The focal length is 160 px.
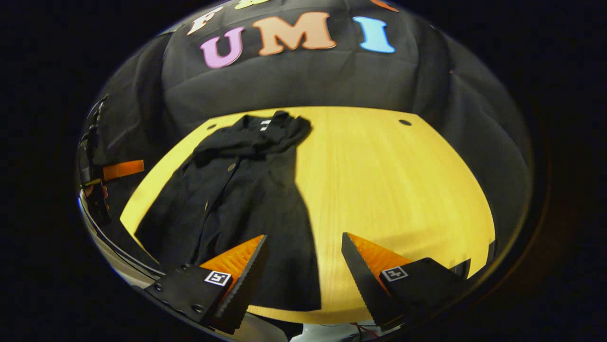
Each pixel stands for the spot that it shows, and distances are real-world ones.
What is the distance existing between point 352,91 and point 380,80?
0.170 meters

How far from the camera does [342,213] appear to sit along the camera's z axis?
22.7 centimetres

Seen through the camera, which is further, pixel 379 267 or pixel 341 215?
pixel 341 215

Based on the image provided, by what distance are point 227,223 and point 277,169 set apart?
14.8cm

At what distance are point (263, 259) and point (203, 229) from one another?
145 mm

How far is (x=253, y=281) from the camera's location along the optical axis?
0.293 feet

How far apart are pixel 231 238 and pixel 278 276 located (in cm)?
9.0

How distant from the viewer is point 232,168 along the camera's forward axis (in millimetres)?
315

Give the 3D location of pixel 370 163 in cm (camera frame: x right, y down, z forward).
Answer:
(15.1, -5.4, 30.5)

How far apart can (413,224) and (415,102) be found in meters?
0.805

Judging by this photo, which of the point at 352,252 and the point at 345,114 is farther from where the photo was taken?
the point at 345,114

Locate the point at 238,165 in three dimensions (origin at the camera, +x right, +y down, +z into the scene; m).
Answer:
(-0.134, -0.051, 0.324)

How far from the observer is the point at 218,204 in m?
0.249

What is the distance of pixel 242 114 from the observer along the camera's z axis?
0.677m

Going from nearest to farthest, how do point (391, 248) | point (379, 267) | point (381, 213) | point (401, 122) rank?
point (379, 267) → point (391, 248) → point (381, 213) → point (401, 122)

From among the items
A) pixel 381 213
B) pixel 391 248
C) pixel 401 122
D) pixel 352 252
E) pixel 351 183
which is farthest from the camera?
pixel 401 122

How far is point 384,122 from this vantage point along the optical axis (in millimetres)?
472

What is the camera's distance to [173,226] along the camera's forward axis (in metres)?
0.218

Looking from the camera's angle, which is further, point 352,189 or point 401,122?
point 401,122

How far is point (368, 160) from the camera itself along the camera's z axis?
0.312 metres

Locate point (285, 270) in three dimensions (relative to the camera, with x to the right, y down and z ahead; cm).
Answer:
(-1.7, 11.8, 16.6)

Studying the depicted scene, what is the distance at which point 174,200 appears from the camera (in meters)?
0.263

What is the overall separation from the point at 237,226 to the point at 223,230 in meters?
0.027
